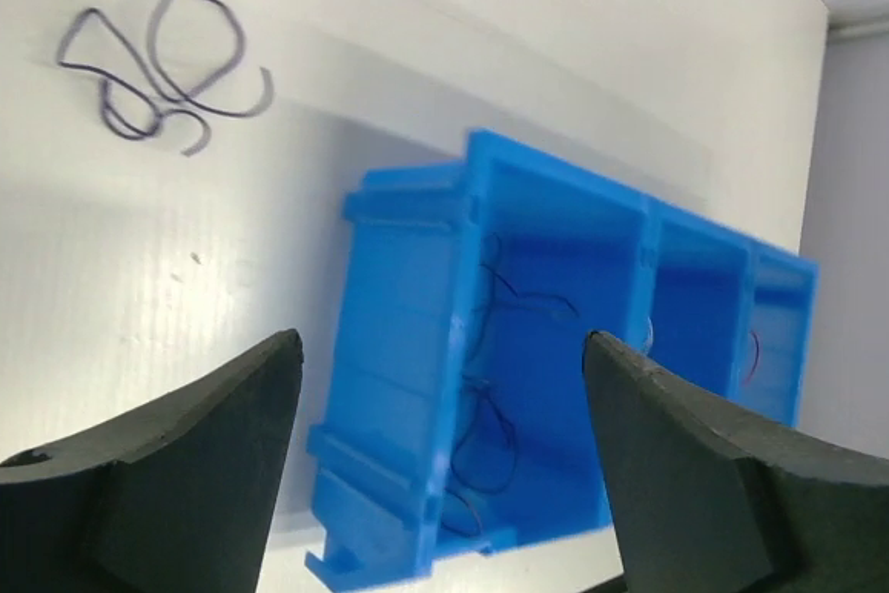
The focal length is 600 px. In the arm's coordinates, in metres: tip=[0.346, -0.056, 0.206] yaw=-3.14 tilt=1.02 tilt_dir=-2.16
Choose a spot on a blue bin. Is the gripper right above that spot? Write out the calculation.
Blue bin: at (490, 486)
Spot straight below the gripper: (175, 277)
Gap right in the picture ≈ 0.196 m
Gap up in the picture ≈ -0.158 m
Picture right, in the arm's axes = (cos(yaw), sin(yaw)) = (cos(-3.14), sin(-3.14)) = (-1.000, -0.002)
Picture up, in the arm's axes = (-sin(yaw), cos(yaw)) = (0.002, -1.000)
Move = gap right × picture right + gap up × picture up = 0.196 × (-1.000, -0.002) + (-0.158) × (0.002, -1.000) = (-0.196, 0.158) m
Target = tip + move = (0.346, -0.056) + (-0.196, 0.158) = (0.150, 0.102) m
Length of the move = √((-0.196)² + 0.158²) = 0.252 m
Lined up (within 0.02 m)? 0.252 ≥ 0.02, so no
